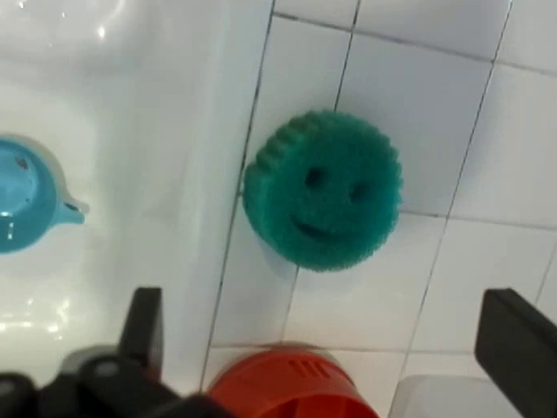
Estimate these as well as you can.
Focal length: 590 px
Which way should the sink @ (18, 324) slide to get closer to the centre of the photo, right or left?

right

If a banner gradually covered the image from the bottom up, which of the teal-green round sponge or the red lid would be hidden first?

the red lid

